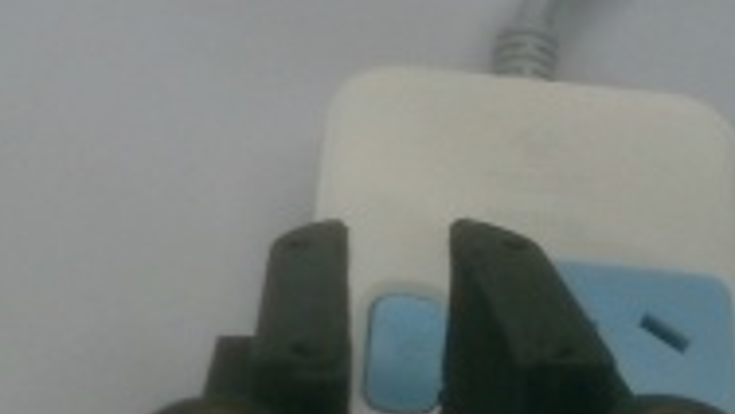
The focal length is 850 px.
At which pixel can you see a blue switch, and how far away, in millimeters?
(404,353), 130 millimeters

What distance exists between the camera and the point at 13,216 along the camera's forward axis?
0.537 ft

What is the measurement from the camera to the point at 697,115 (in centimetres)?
15.2

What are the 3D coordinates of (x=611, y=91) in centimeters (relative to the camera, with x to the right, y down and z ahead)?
(4.3, -2.0, 15.3)

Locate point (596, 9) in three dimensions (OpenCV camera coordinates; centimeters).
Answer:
(5.1, -4.4, 19.4)

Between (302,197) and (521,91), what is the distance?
0.05 metres

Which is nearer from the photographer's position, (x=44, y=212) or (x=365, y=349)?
(x=365, y=349)

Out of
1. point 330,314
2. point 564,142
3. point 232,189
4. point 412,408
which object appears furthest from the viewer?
point 232,189

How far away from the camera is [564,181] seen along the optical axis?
0.474 ft

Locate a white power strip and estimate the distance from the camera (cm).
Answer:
[674, 181], 14.6 cm

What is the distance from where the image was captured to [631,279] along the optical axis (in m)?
0.14

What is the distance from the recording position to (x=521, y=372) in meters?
0.07

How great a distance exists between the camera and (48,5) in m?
0.18

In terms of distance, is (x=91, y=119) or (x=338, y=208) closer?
(x=338, y=208)

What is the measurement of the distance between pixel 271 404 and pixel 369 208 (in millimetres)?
69

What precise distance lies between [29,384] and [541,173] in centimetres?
9.9

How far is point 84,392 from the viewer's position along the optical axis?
0.15m

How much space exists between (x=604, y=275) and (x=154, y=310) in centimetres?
8.2

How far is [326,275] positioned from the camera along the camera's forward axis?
0.09m
